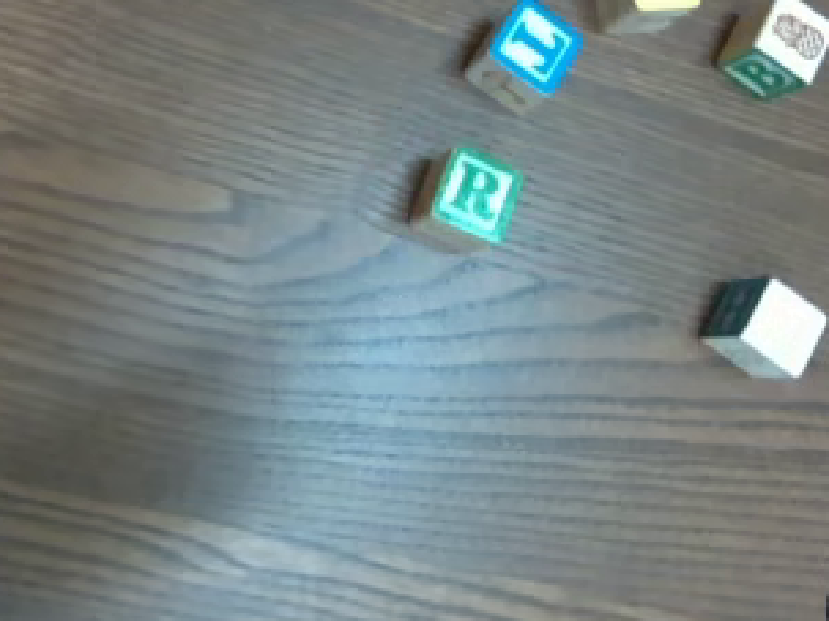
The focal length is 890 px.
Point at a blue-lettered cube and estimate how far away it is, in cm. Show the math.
Position in the image: (526, 58)
Opposite edges: (496, 101), (557, 16)
Apparent size = √((557 − 496)² + (101 − 16)²) = 105 px
Physical size ≈ 4.0 cm
Distance = focal length × physical size / apparent size = 890 × 4.0 / 105 = 33.9 cm
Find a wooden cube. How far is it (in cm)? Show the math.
Position in the image: (775, 50)
Opposite edges: (739, 20), (814, 74)
Apparent size = √((814 − 739)² + (74 − 20)²) = 92 px
Physical size ≈ 4.0 cm
Distance = focal length × physical size / apparent size = 890 × 4.0 / 92 = 38.7 cm
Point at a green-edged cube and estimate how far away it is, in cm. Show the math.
Position in the image: (471, 187)
Opposite edges: (423, 187), (509, 215)
Apparent size = √((509 − 423)² + (215 − 187)²) = 90 px
Physical size ≈ 3.4 cm
Distance = focal length × physical size / apparent size = 890 × 3.4 / 90 = 33.6 cm
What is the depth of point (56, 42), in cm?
33.8
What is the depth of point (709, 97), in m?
0.396
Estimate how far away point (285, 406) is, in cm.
34.0
